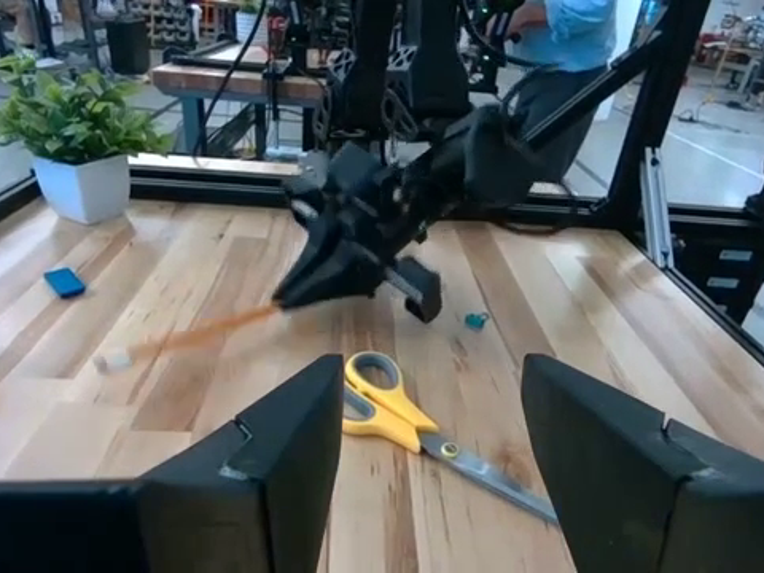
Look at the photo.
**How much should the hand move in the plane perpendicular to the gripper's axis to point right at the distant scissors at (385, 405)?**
Go 18 millimeters left and 131 millimeters down.

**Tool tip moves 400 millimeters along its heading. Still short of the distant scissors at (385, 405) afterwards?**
No.

